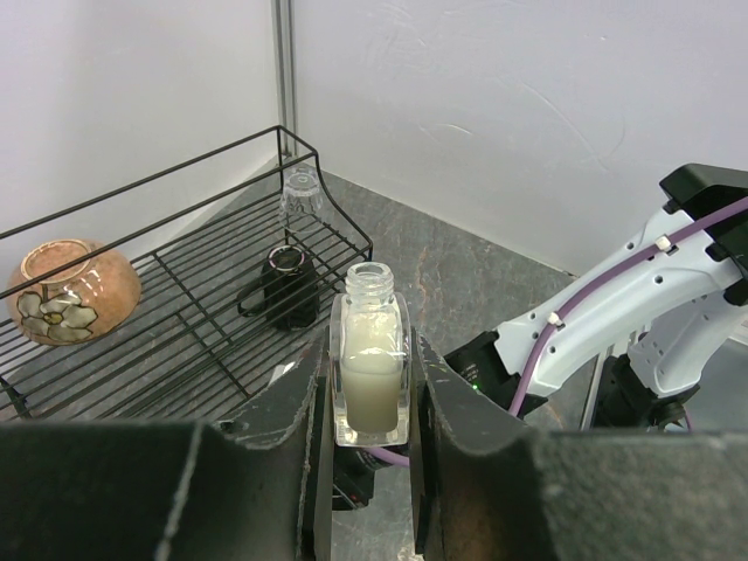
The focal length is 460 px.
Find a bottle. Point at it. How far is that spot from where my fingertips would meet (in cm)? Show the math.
Where the fingertips would meet: at (375, 339), depth ≈ 14.9 cm
Bottle: at (369, 326), depth ≈ 11.5 cm
Ahead = object depth - fingertip depth = 11.5 - 14.9 = -3.4 cm
Right of the fingertips ≈ -0.1 cm
Down from the fingertips ≈ -0.7 cm
Total distance = sqrt(ahead^2 + right^2 + down^2) = sqrt((-3.4)^2 + (-0.1)^2 + (-0.7)^2) = 3.5 cm
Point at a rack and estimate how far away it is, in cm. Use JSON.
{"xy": [185, 357], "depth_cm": 64.7}
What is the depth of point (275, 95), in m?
0.919
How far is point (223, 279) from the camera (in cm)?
74.8
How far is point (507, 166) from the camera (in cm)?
81.9
